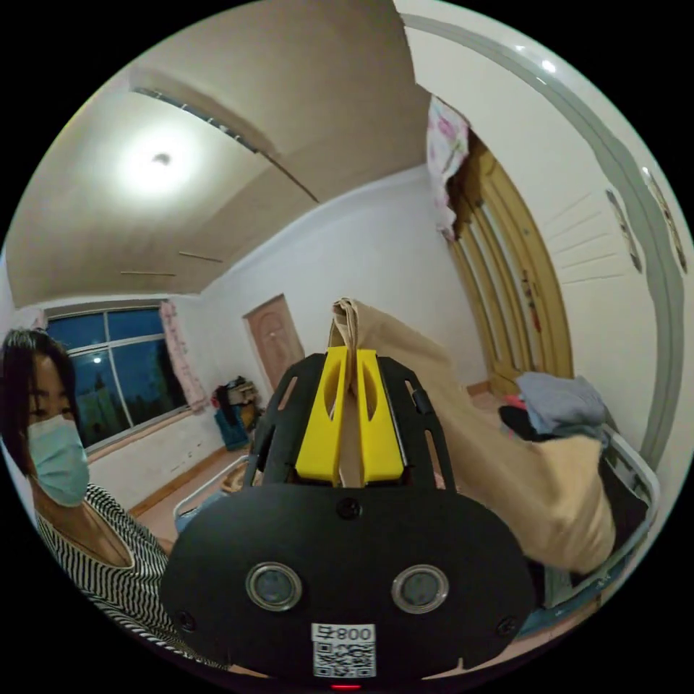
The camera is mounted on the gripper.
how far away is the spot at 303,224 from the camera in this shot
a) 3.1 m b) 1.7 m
a)
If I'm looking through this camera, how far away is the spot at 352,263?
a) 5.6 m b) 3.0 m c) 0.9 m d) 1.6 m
b)
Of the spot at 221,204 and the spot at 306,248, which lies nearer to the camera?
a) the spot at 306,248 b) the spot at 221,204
b)
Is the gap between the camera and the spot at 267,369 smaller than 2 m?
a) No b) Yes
a)
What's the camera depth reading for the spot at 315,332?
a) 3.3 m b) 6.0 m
a)
